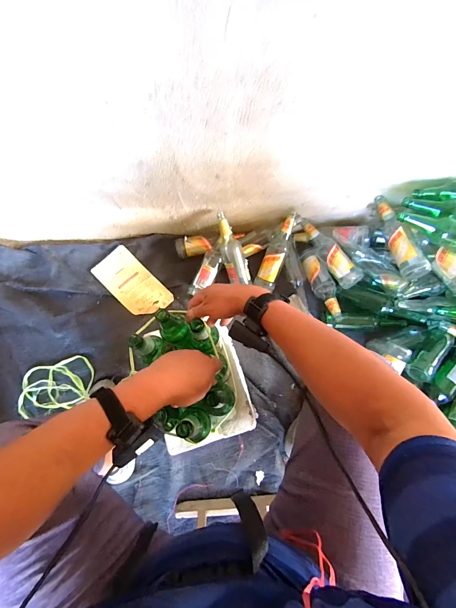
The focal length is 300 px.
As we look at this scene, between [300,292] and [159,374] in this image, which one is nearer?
[159,374]

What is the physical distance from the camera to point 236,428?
72.7 cm

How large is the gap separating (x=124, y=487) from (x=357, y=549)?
64.9 centimetres

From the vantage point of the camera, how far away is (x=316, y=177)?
2.680 feet

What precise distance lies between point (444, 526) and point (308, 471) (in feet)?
0.797

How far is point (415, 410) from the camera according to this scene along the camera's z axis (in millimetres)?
290

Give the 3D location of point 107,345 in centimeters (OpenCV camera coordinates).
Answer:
(-37.1, 12.9, 91.0)

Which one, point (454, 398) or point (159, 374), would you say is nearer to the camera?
point (159, 374)

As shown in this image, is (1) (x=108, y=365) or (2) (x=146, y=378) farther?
(1) (x=108, y=365)

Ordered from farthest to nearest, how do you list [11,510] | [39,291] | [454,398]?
[39,291], [454,398], [11,510]

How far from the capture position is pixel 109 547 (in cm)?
39.3

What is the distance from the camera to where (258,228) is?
3.248 feet

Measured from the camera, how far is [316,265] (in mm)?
945

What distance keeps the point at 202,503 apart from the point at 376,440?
26.02 inches

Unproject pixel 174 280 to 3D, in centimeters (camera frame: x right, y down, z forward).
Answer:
(-18.5, -8.0, 101.8)

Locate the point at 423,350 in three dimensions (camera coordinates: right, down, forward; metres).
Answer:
(0.551, 0.132, 0.835)

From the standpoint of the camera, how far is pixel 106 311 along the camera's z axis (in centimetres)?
94.9

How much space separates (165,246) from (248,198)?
0.337 meters

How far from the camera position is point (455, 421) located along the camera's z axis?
0.781 m

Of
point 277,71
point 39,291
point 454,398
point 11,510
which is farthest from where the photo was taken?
point 39,291

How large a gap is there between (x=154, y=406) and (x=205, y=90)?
56.6 cm

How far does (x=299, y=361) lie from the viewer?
390 millimetres

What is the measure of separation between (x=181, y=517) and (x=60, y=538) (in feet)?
1.667
